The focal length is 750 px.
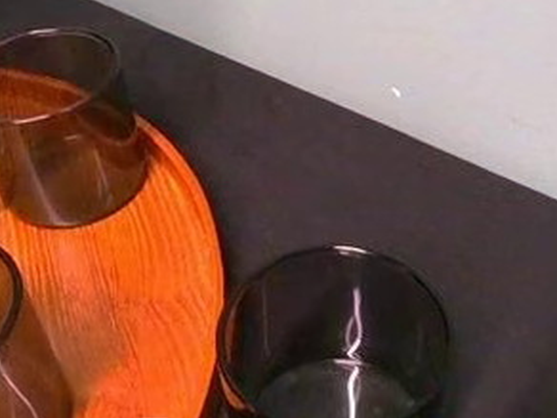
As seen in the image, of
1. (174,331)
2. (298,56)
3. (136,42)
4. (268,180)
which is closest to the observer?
(174,331)

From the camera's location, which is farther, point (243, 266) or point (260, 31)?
point (260, 31)

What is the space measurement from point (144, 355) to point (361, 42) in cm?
18.7

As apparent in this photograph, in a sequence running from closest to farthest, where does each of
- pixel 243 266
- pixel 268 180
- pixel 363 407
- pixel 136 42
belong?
1. pixel 363 407
2. pixel 243 266
3. pixel 268 180
4. pixel 136 42

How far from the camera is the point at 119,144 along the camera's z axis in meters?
0.319

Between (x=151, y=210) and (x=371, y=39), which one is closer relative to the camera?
(x=151, y=210)

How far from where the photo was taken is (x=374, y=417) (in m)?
0.253

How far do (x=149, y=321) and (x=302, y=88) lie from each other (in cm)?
18.1

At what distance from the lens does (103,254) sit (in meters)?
0.313

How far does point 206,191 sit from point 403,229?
0.299ft

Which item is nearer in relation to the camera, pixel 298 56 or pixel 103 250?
pixel 103 250

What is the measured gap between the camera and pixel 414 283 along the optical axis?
8.92 inches

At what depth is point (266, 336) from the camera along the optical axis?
0.245 metres

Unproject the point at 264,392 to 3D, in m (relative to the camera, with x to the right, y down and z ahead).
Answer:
(-0.005, 0.063, 0.259)

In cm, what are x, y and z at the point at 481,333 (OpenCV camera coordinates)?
(7.5, 4.6, 27.6)

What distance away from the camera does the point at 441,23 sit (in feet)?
1.080

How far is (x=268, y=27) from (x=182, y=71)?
0.056 m

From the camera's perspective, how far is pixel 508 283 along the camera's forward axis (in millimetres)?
293

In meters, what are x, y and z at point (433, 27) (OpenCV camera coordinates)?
(0.069, -0.081, 0.334)

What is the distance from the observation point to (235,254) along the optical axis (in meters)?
0.314

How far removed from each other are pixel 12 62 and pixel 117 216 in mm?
83

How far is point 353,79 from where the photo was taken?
38.5 centimetres
